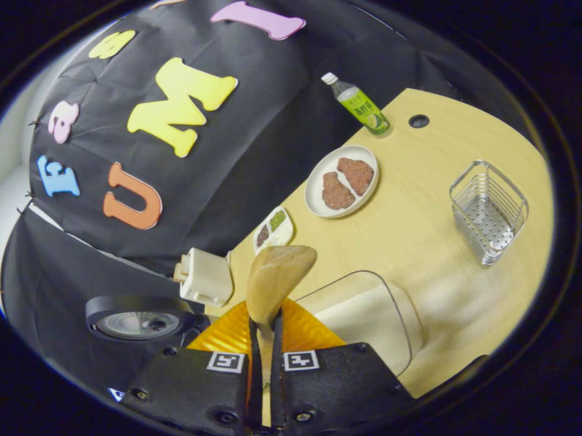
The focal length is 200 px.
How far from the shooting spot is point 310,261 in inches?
3.84

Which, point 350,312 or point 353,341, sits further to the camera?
point 350,312

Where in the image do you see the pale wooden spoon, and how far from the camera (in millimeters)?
(276, 283), 97 millimeters

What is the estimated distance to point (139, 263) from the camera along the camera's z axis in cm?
75.5

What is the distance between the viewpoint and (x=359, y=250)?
1.107ft

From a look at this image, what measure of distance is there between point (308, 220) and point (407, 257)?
27.0cm

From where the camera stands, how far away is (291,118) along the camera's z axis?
53.6 cm

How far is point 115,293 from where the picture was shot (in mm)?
654

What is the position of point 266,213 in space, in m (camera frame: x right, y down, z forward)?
(-0.096, -0.020, 0.764)

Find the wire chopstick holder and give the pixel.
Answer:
(488, 212)

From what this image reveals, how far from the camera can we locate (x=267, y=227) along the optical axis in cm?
59.6

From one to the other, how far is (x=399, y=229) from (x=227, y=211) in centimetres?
61.7

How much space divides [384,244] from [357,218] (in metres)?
0.090

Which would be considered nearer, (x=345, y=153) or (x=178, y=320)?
(x=178, y=320)

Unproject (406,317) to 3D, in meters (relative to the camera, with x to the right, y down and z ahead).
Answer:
(0.168, 0.150, 0.200)

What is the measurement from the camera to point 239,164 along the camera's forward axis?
0.616m

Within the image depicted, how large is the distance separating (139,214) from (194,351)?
2.776ft

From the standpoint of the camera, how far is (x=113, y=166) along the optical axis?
1.635 ft

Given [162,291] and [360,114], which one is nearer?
[360,114]
